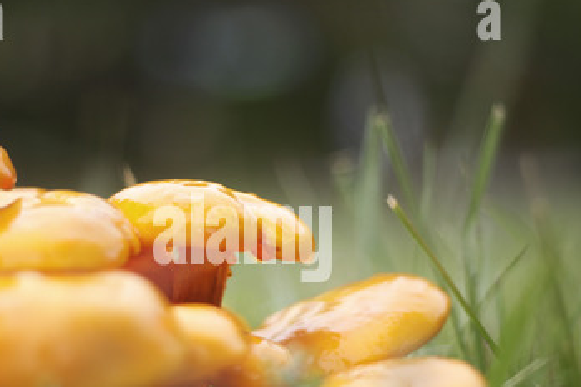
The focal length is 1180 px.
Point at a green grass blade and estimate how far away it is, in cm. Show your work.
Pixel: (442, 273)
Edges: (389, 196), (497, 351)
Size in the image = √((497 - 389)² + (351 - 196)²) = 189 px
Actual size ≈ 5.3 cm
Depth = focal length × actual size / size in the image = 1180 × 5.3 / 189 = 33.1 cm
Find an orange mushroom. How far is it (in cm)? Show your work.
Pixel: (339, 333)
Edges: (214, 381), (444, 293)
Size in the image = √((444 - 214)² + (381 - 293)²) = 246 px
Actual size ≈ 6.7 cm
Depth = focal length × actual size / size in the image = 1180 × 6.7 / 246 = 32.1 cm
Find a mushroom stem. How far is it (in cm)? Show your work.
Pixel: (183, 279)
Edges: (126, 264), (223, 288)
Size in the image = √((223 - 126)² + (288 - 264)²) = 100 px
Actual size ≈ 2.7 cm
Depth = focal length × actual size / size in the image = 1180 × 2.7 / 100 = 31.9 cm
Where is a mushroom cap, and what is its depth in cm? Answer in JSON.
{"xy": [37, 236], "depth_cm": 27.2}
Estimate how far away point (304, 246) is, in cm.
31.5
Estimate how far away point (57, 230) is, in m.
0.27
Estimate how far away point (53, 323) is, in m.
0.25
